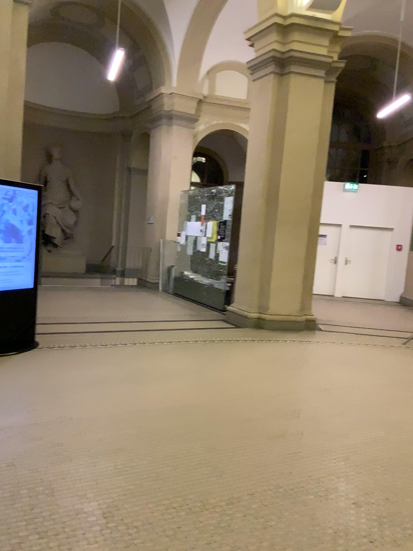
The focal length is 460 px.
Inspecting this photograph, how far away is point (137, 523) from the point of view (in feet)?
7.24

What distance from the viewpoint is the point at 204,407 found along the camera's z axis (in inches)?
145

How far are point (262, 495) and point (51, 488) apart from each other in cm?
113

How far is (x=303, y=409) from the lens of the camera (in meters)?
3.81

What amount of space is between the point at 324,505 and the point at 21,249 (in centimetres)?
395

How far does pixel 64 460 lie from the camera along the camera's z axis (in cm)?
270

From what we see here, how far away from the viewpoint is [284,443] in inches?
124

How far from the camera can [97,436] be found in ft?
9.93

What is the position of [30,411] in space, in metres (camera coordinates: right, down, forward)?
(-1.29, 1.04, 3.36)

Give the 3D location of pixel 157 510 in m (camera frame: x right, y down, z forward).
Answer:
(-0.25, 1.22, 2.31)

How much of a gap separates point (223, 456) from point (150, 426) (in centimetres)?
62

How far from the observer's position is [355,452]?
311cm

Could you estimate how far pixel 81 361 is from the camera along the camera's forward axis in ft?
15.1

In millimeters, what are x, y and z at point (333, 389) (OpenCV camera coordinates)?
(1219, 1146, 4352)

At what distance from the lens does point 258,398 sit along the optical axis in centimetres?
398
